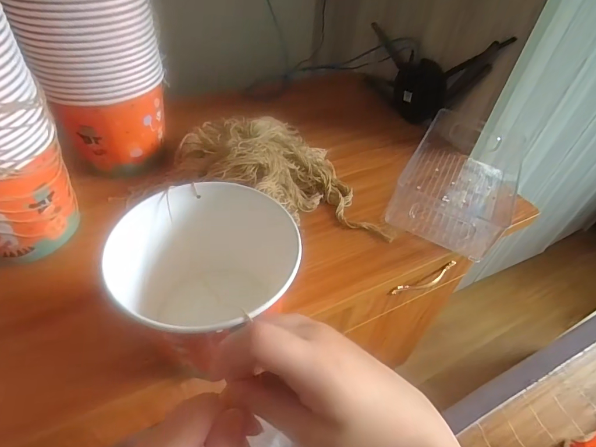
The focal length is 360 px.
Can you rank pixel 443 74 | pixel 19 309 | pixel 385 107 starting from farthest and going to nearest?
1. pixel 385 107
2. pixel 443 74
3. pixel 19 309

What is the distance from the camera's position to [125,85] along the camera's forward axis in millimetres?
470

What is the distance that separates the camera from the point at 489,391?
758 millimetres

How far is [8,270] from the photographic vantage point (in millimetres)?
424

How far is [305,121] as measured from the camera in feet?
2.438

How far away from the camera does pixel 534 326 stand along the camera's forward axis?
126.4 cm

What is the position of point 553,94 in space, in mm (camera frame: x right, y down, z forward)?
(476, -240, 667)

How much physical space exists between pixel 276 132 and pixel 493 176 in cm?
39.0

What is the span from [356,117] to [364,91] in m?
0.081

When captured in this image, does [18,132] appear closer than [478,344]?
Yes

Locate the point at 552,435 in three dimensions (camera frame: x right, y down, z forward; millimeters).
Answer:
(473, 394, 667)

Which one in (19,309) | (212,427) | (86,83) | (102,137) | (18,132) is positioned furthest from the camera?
(102,137)

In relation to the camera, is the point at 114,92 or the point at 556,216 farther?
the point at 556,216

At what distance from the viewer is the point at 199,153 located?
52.4 cm

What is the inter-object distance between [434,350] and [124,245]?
1.152 m

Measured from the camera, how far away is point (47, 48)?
41.8cm

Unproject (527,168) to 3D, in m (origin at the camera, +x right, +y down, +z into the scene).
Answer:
(0.538, -0.129, 0.839)

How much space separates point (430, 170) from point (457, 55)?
200 millimetres

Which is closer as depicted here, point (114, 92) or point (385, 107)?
point (114, 92)

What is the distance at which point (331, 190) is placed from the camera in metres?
0.553

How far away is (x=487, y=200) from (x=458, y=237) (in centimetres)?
12.0

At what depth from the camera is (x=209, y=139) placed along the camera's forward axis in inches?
20.86

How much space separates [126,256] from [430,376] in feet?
3.850
